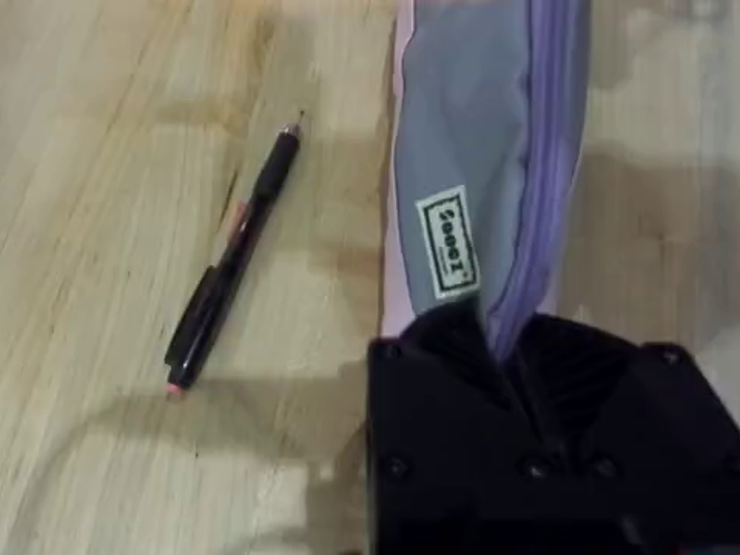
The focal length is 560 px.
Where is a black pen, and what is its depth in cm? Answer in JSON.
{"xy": [232, 264], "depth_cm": 25.0}
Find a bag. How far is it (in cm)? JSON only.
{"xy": [487, 170], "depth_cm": 18.5}
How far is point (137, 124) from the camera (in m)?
0.28
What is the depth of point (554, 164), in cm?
17.0
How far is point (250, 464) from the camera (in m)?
0.23
